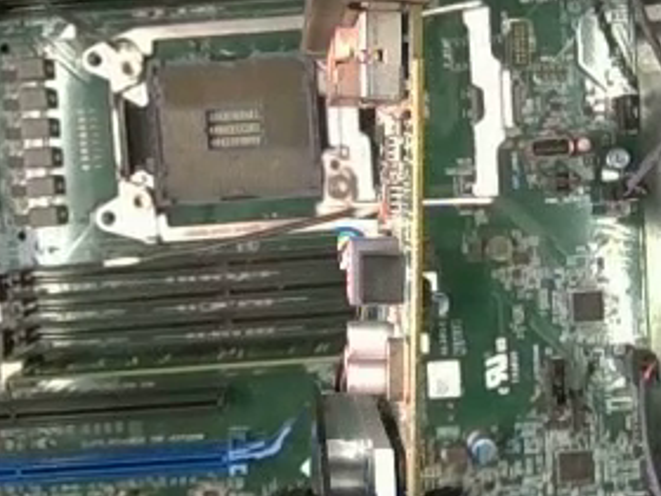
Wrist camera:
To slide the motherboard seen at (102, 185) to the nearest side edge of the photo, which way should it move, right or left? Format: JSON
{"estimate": "left"}
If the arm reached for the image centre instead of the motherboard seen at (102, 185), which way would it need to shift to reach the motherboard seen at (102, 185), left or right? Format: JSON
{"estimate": "left"}
